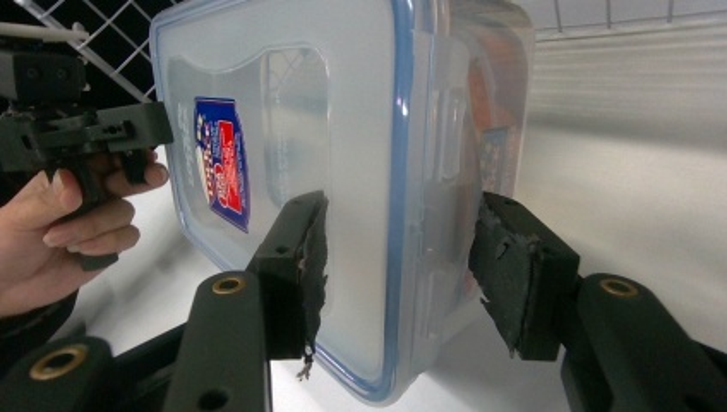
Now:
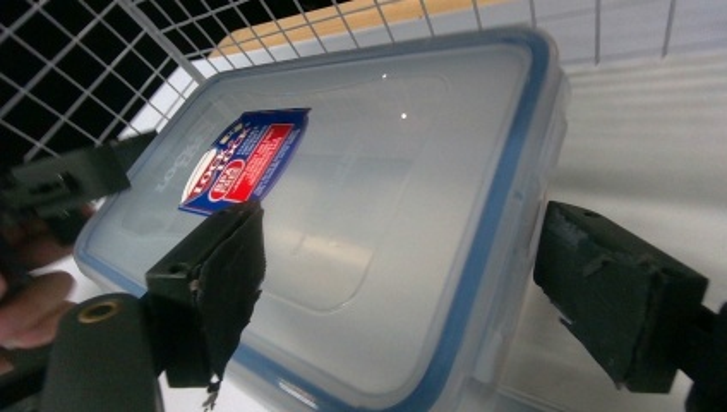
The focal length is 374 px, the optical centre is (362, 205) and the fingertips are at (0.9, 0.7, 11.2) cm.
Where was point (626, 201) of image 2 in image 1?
[637, 146]
